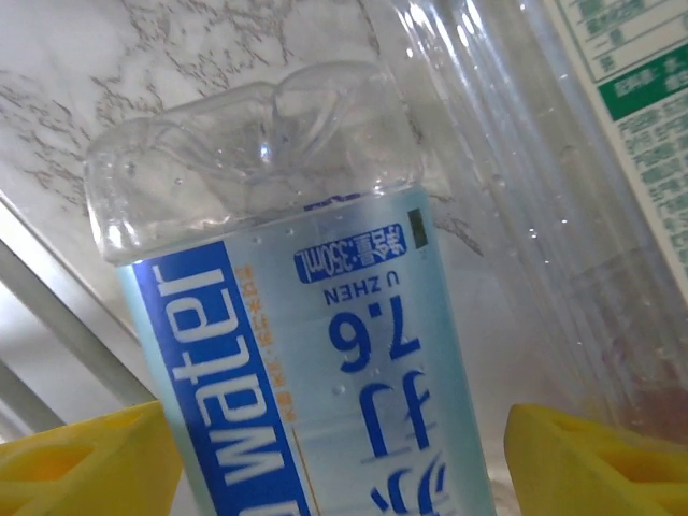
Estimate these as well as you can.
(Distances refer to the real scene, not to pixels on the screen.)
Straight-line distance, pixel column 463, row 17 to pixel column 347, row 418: 9.9 cm.
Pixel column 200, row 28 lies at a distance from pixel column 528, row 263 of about 10.8 cm.
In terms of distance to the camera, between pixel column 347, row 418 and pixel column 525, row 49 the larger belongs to pixel column 525, row 49.
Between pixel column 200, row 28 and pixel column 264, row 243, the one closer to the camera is pixel column 264, row 243.
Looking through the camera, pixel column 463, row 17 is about 10.6 cm away.
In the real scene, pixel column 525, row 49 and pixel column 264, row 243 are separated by 8.6 cm, point to point.
